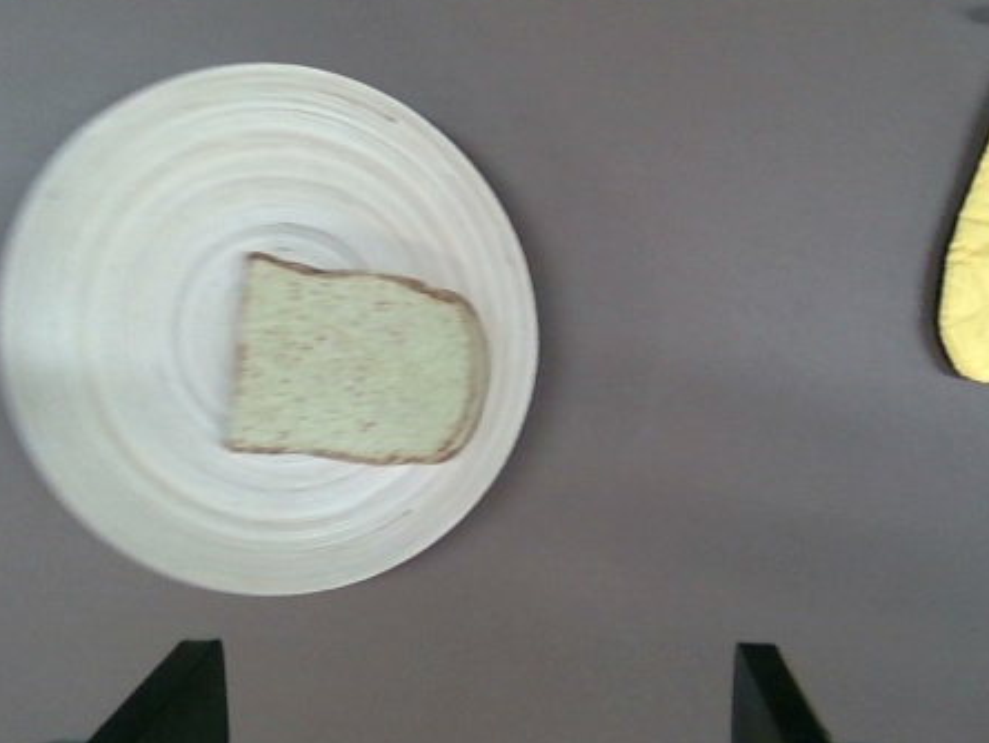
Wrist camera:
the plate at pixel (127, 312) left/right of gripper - left
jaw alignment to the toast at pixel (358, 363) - 9.1 cm left, then 3.5 cm up
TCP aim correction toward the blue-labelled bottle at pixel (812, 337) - blue-labelled bottle not visible
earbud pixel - not visible
